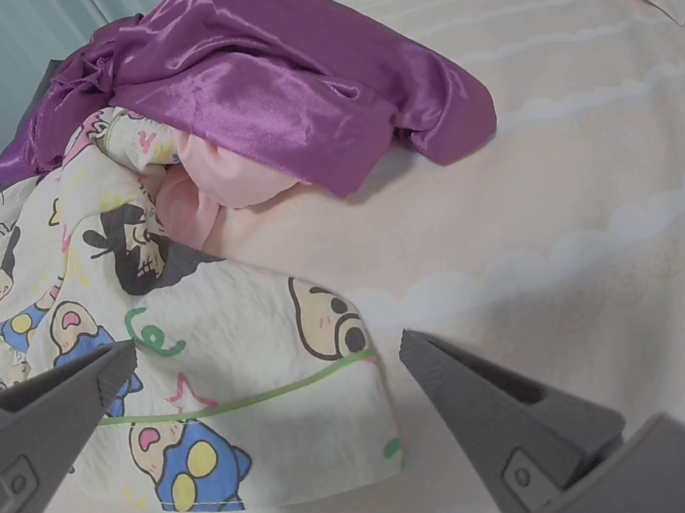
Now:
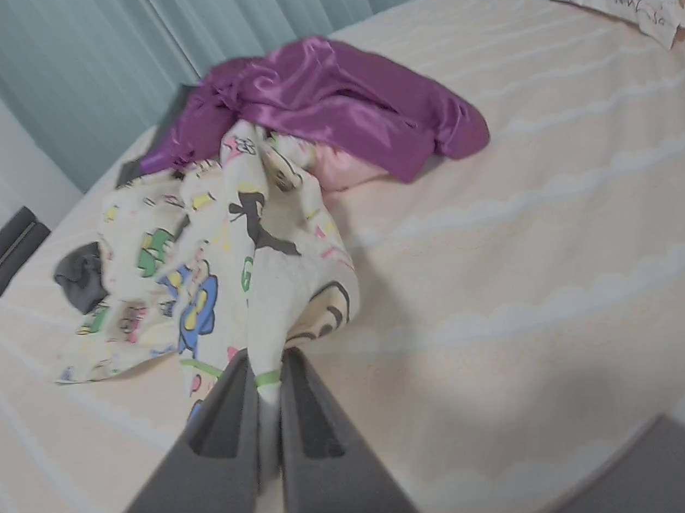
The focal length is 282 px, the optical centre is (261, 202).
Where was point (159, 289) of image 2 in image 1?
[8, 370]
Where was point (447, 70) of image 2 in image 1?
[409, 25]
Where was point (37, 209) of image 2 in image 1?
out of view
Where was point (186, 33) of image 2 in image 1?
[112, 3]
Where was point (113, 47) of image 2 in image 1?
[34, 23]
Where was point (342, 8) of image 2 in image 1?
out of view
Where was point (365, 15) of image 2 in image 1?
out of view
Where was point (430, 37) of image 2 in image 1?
out of view
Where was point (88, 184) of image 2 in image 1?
hidden
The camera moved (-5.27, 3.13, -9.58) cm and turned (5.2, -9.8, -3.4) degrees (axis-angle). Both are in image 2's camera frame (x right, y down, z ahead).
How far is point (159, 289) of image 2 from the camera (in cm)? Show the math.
Match in image 1: (8, 370)
Lens distortion: too large to triangulate
Estimated depth ≈ 23.2 cm
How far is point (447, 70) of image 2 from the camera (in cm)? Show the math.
Match in image 1: (409, 25)
Lens distortion: too large to triangulate
Estimated depth ≈ 30.8 cm
